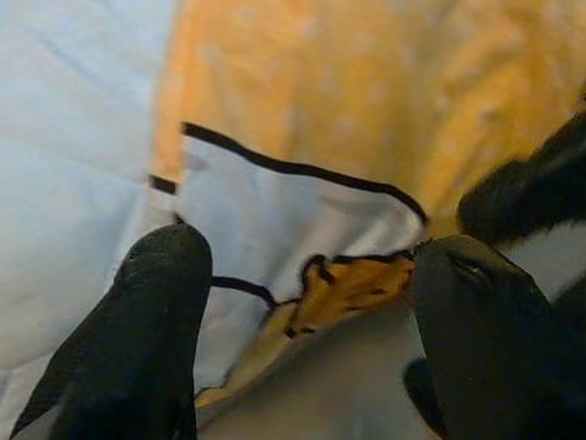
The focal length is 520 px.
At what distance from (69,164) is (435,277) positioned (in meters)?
0.21

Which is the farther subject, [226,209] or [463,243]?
[226,209]

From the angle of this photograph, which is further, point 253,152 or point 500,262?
point 253,152

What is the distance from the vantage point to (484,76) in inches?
12.10

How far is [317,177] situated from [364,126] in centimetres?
3.7

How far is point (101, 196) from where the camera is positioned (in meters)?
0.25

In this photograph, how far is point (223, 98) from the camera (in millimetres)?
256

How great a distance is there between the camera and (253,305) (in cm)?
31.1

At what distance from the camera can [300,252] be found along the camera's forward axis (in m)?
0.31

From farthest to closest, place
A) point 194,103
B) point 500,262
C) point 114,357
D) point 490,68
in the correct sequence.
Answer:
point 490,68, point 194,103, point 500,262, point 114,357

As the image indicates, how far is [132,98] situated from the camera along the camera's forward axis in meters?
0.26

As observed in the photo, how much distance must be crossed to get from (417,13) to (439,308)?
230mm

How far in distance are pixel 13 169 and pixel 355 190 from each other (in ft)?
0.59

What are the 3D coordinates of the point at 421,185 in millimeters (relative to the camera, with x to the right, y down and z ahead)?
(80, -21, 332)

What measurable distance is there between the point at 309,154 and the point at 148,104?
3.44 inches

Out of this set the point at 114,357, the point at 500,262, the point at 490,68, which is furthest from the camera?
the point at 490,68

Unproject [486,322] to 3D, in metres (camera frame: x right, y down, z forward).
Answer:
(0.027, 0.014, 0.075)

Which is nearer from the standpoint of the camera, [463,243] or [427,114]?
[463,243]

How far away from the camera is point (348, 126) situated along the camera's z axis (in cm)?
28.0

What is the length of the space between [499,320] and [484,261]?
0.01m

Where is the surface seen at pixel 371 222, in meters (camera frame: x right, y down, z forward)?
(0.048, 0.002, 0.331)

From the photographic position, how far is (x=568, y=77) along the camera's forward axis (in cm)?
31.4

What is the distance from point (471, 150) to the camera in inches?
12.98
